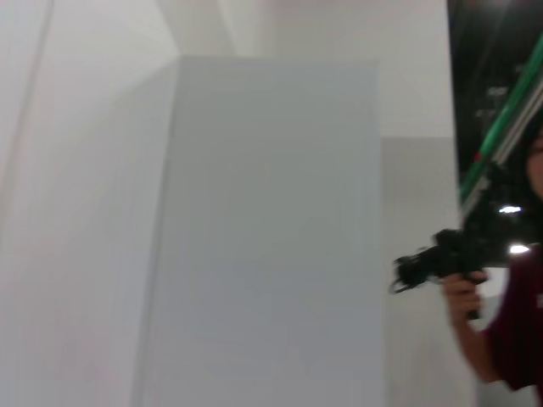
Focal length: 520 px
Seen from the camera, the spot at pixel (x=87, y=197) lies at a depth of 660 millimetres.
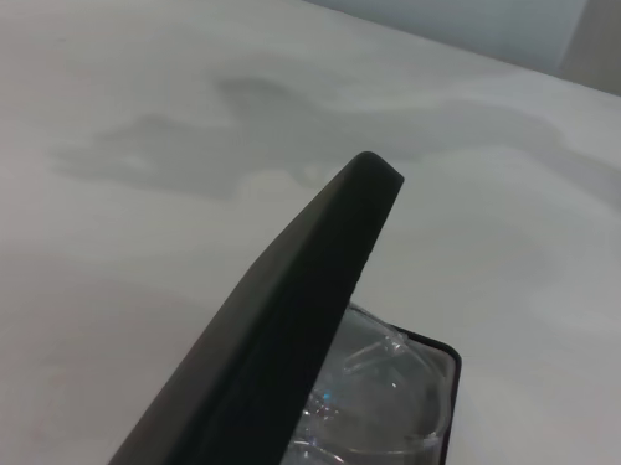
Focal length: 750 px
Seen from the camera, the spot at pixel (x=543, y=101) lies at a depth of 620 millimetres.
